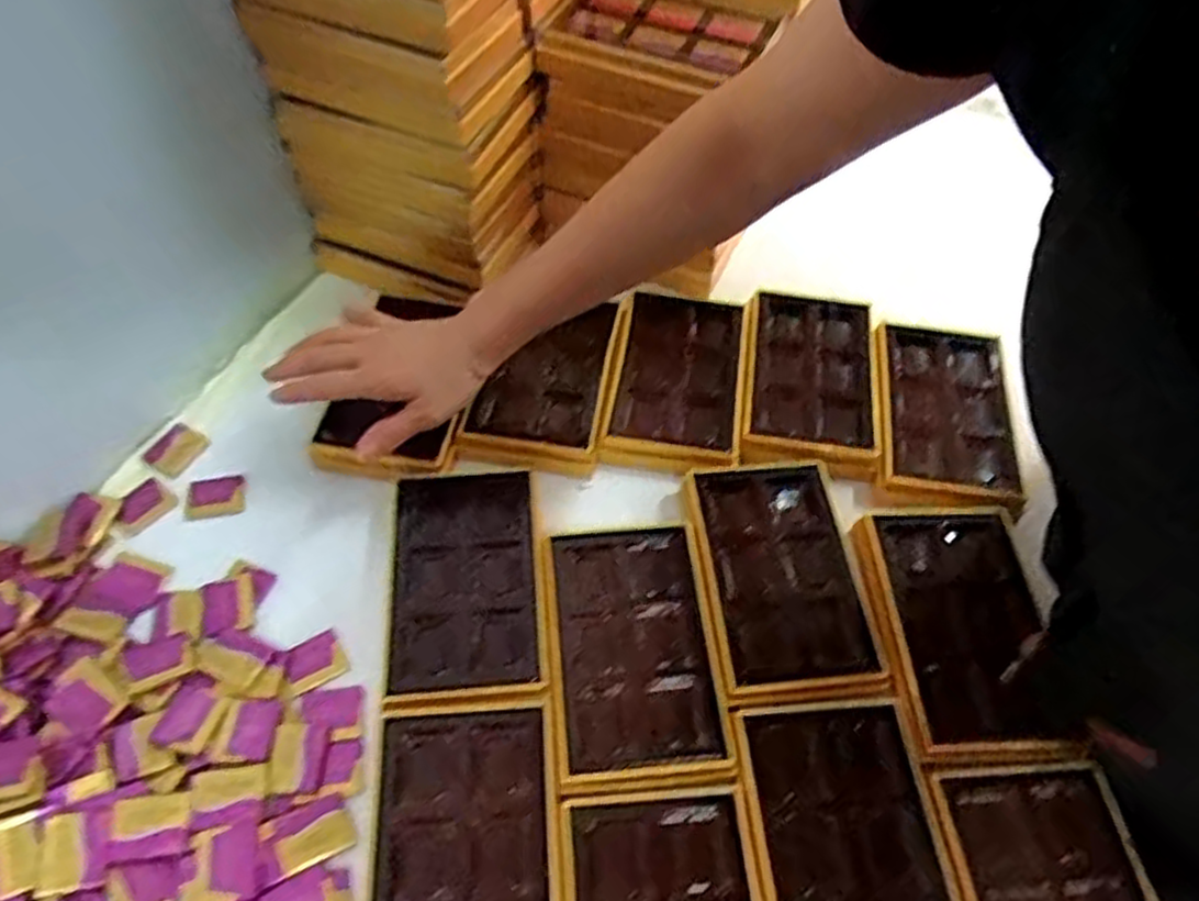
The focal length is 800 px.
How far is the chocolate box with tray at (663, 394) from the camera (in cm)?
62.7
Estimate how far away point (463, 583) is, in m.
0.522
